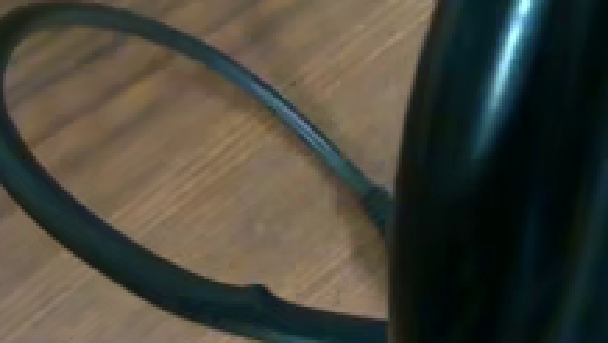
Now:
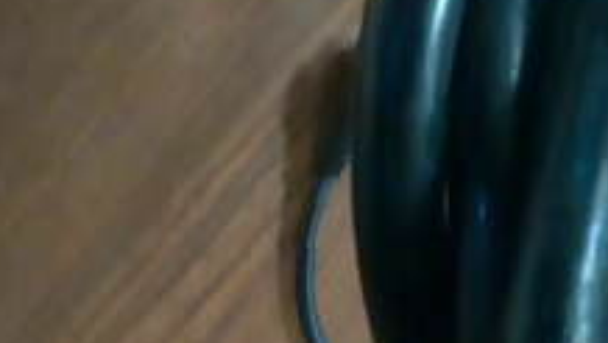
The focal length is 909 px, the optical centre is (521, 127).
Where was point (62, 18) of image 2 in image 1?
out of view
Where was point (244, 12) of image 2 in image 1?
out of view
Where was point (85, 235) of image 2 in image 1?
out of view
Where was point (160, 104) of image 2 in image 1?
out of view
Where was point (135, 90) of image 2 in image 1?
out of view
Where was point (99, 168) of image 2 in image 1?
out of view
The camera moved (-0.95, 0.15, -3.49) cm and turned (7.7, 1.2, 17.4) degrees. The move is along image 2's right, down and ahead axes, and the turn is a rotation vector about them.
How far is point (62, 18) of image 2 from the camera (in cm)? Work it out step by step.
Same point in image 1: out of view, so can't triangulate
Estimated depth ≈ 28.1 cm
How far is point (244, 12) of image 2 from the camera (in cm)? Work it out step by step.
Same point in image 1: out of view, so can't triangulate
Estimated depth ≈ 29.9 cm
